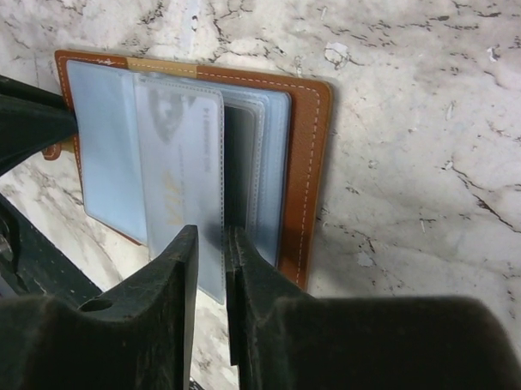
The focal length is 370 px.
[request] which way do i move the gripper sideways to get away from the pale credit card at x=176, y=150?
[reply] Right
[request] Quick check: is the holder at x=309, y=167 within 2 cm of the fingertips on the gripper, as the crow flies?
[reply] Nope
